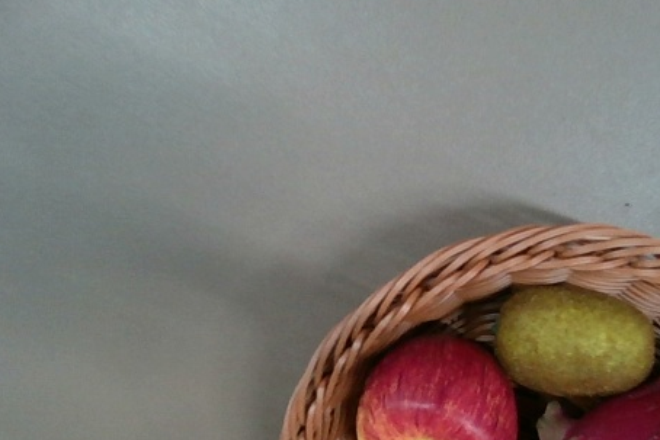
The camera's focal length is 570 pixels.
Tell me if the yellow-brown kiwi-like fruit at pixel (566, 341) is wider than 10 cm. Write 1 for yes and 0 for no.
0
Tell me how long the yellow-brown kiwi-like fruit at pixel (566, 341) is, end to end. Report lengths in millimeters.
65 mm
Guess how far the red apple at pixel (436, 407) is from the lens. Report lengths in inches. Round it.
9 in
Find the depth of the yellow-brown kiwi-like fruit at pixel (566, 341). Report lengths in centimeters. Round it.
23 cm
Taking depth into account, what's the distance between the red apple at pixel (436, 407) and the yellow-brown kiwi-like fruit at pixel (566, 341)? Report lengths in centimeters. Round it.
6 cm
